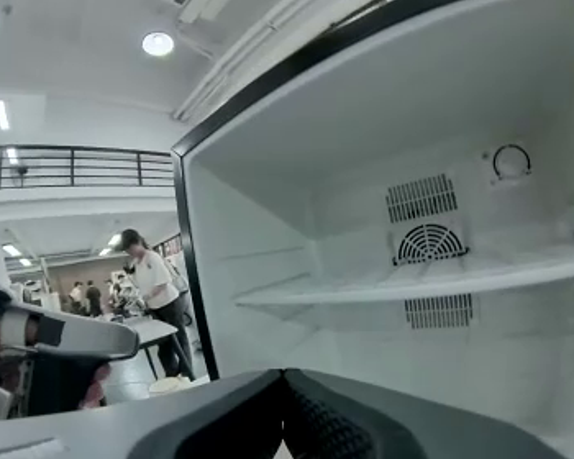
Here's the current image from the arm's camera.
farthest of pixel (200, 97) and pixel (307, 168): Pixel (200, 97).
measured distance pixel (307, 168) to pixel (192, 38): 187.3 in.
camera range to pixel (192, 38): 138.5 in.
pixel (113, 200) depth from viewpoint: 153.0 in.
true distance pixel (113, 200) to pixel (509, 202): 194.9 in.
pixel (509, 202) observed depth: 9.4 in.
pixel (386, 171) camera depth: 12.7 in.
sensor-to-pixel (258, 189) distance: 12.2 in.
